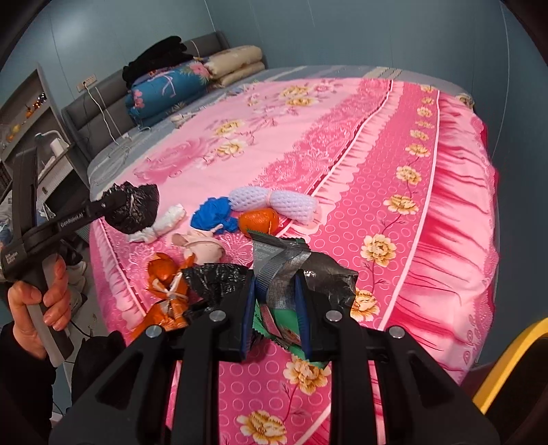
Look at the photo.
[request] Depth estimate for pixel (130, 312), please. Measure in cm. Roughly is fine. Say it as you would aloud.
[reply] twenty-six centimetres
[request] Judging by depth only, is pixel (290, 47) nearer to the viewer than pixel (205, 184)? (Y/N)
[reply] N
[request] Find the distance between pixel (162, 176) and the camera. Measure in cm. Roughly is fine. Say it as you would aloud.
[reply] fifty-six centimetres
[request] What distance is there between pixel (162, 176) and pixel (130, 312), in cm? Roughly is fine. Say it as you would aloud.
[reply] forty-three centimetres
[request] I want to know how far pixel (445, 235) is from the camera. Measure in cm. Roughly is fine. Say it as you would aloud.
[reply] twenty-three centimetres
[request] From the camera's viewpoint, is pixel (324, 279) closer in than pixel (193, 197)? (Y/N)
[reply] Y
